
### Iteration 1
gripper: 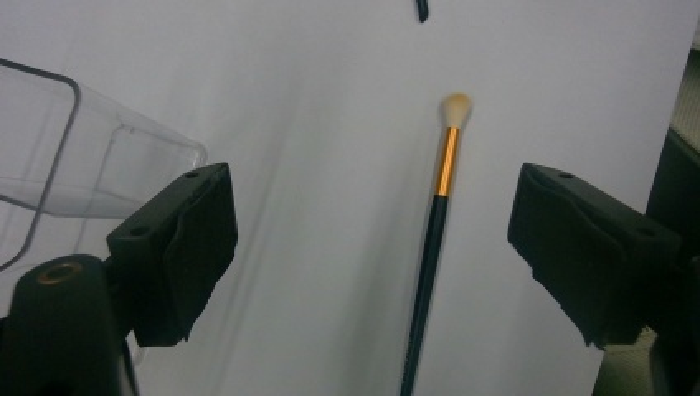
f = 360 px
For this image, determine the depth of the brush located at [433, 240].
About 18.3 centimeters.

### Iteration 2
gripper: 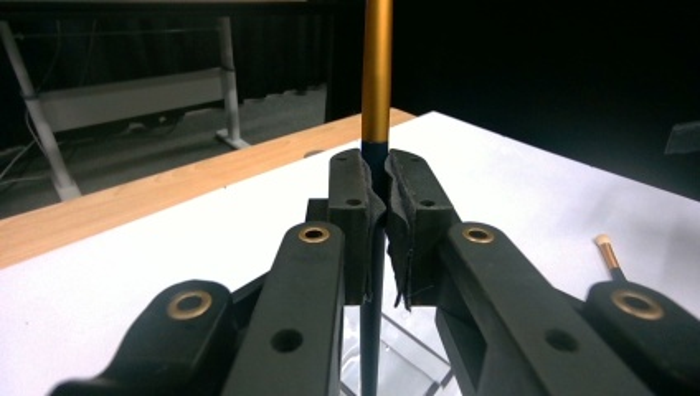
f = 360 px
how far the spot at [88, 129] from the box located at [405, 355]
About 213.2 centimeters.
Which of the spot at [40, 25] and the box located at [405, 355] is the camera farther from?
The spot at [40, 25].
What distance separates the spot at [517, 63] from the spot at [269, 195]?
About 80.6 centimeters.

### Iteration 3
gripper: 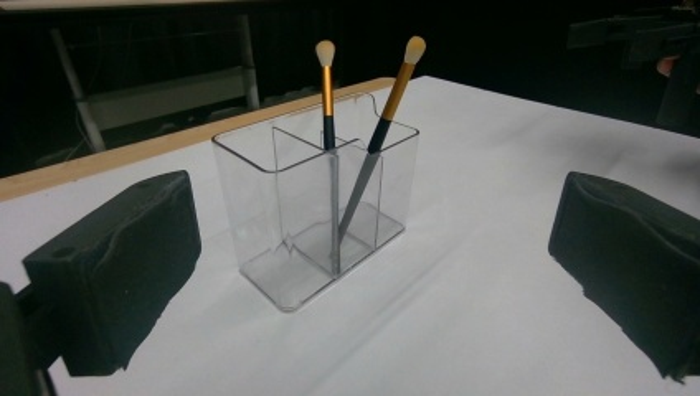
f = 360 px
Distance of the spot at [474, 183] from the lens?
About 36.5 centimeters.
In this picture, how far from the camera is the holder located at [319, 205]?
About 20.2 centimeters.
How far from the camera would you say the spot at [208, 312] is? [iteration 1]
About 19.2 centimeters.
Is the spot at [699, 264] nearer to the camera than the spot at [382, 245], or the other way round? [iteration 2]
The spot at [382, 245].
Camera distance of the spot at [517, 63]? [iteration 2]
About 89.6 centimeters.
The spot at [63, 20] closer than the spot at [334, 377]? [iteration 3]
No.
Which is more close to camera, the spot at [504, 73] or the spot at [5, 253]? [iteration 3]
The spot at [5, 253].
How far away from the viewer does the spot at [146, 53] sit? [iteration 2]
About 175.5 centimeters.
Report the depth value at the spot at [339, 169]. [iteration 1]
About 19.2 centimeters.
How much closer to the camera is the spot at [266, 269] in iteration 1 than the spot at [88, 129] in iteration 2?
161.2 centimeters.
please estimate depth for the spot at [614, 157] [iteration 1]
About 18.0 centimeters.
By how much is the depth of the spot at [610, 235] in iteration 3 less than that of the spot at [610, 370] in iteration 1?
10.2 centimeters.
